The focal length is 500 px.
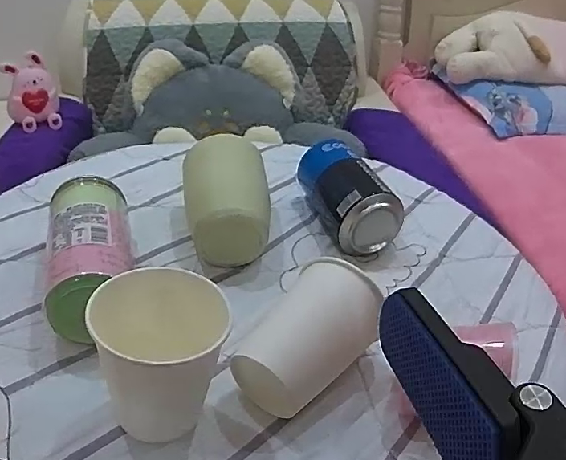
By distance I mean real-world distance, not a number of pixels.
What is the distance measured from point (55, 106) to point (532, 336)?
930 millimetres

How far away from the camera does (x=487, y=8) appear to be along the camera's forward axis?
125.7 centimetres

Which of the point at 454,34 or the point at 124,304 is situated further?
the point at 454,34

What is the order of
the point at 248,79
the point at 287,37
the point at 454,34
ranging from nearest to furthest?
the point at 248,79 → the point at 287,37 → the point at 454,34

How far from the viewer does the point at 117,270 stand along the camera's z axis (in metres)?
0.30

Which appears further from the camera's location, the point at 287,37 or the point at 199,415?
the point at 287,37

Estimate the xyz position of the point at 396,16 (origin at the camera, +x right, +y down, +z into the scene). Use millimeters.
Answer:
(330, -560, 1241)

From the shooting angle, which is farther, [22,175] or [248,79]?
[248,79]

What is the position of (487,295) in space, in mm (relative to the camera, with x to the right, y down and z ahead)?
(174, 59, 393)

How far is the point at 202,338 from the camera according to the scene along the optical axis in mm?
246

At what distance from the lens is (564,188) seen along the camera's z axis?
863 millimetres

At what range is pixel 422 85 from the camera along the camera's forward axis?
4.139 feet

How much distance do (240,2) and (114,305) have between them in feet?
3.46

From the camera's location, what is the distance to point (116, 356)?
8.26 inches

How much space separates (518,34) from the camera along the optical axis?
1.13m

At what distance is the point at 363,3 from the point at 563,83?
0.61 m

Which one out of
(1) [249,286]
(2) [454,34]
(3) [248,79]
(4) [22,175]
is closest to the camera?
(1) [249,286]

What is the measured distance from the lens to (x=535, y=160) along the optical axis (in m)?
0.94

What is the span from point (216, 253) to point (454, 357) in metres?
0.31

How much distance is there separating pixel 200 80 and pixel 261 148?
1.547ft

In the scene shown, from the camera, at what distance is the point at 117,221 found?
1.135 ft

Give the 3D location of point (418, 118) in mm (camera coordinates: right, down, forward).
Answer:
(324, -247, 1113)

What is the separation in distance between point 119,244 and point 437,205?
1.095 ft
